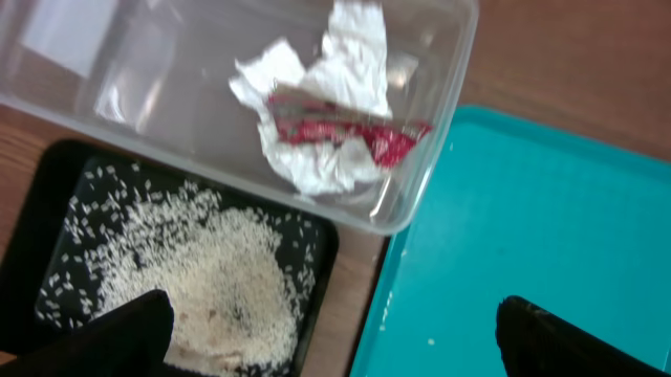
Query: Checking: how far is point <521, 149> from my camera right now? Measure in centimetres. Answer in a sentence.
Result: From where the picture was taken, point <521, 149> is about 33.5 centimetres away.
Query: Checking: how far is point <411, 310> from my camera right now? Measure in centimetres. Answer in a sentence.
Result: From where the picture was taken, point <411, 310> is about 32.4 centimetres away.
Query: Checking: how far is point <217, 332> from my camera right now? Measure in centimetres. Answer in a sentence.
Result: From where the picture was taken, point <217, 332> is about 31.7 centimetres away.
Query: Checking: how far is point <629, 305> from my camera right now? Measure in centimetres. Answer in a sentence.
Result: From where the picture was taken, point <629, 305> is about 32.6 centimetres away.
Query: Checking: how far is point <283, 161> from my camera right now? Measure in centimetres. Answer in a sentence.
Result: From where the picture was taken, point <283, 161> is about 31.3 centimetres away.
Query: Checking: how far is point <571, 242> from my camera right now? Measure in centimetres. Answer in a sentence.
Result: From where the picture was taken, point <571, 242> is about 32.9 centimetres away.
